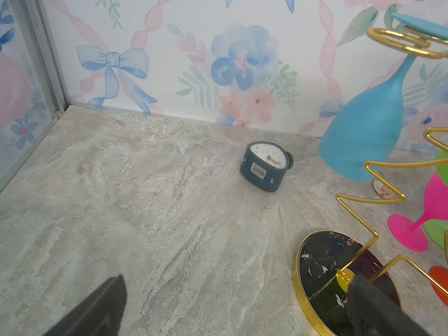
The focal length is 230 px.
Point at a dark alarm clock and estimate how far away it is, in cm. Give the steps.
Location: (267, 161)
Edge pixels: (245, 151), (283, 176)
Span in pixels = sqrt((283 - 245)^2 + (176 - 151)^2) = 45 px
True span: about 8.2 cm
Distance from the camera = focal length * true span / span in pixels = 230 * 8.2 / 45 = 41.9 cm
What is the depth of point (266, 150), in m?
0.46
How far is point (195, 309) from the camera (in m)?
0.29
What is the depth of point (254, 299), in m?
0.31
